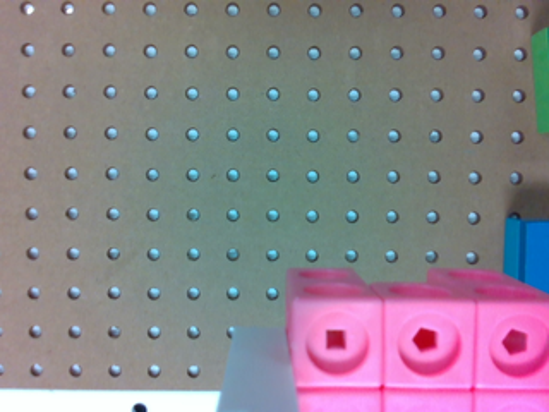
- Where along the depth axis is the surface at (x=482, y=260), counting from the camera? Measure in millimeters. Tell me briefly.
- 332 mm or so.
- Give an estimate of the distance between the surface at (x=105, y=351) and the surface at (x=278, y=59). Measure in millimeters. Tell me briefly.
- Straight line: 212 mm.
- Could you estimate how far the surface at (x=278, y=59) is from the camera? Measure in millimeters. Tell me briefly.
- 323 mm.
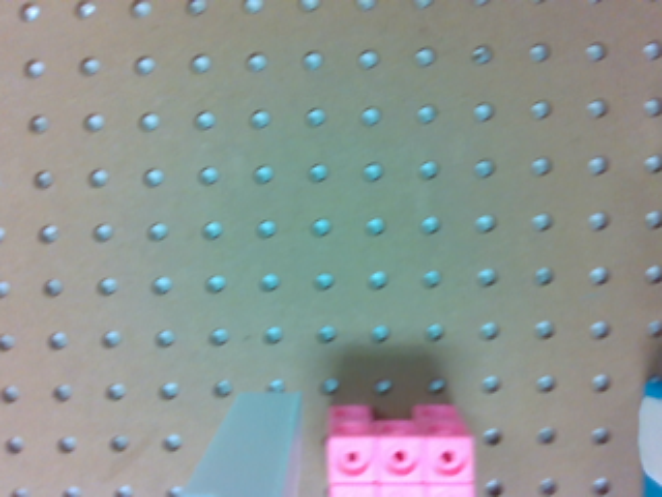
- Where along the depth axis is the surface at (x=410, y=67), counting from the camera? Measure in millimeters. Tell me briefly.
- 222 mm or so.
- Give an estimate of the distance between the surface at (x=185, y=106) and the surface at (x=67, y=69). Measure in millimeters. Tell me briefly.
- Straight line: 43 mm.
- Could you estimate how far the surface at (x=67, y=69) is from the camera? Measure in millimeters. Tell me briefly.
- 225 mm.
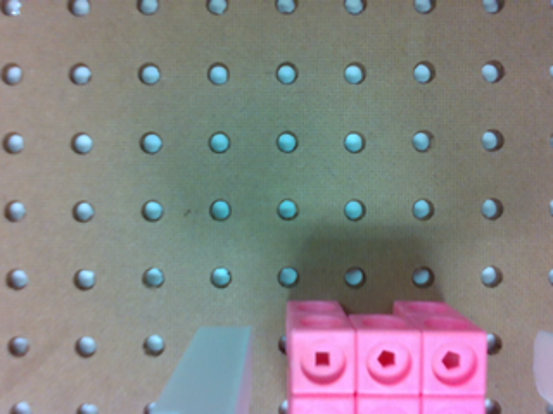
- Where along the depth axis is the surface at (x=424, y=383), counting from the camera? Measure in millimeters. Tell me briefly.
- 157 mm or so.
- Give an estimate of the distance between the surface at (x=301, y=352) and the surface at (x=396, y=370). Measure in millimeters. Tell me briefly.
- Straight line: 29 mm.
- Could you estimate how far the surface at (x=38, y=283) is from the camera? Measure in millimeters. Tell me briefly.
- 196 mm.
